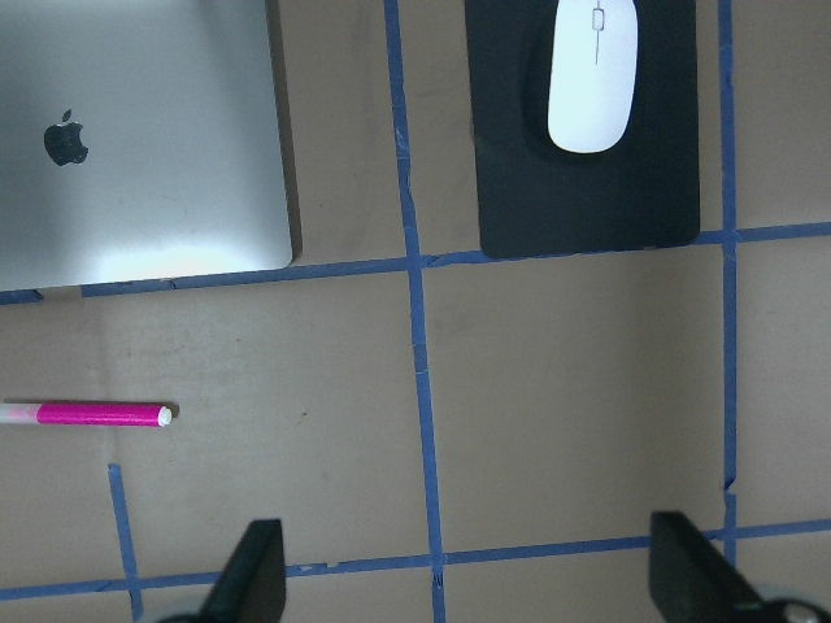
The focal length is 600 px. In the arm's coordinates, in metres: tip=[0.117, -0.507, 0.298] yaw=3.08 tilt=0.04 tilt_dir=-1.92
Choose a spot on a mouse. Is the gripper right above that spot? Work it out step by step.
Mouse: pixel (595, 31)
Spot straight below the gripper: (431, 356)
Offset right in the picture ≈ 0.115 m
Offset up in the picture ≈ 0.227 m
Picture right, in the arm's axes = (cos(yaw), sin(yaw)) = (cos(3.08), sin(3.08)) = (-0.998, 0.062)
Picture up, in the arm's axes = (-sin(yaw), cos(yaw)) = (-0.062, -0.998)
Move = offset right × picture right + offset up × picture up = 0.115 × (-0.998, 0.062) + 0.227 × (-0.062, -0.998) = (-0.129, -0.219) m
New position = tip + move = (0.117, -0.507) + (-0.129, -0.219) = (-0.012, -0.726) m
Distance to move = √((-0.129)² + (-0.219)²) = 0.254 m
Lined up (within 0.02 m)? 0.254 ≥ 0.02, so no
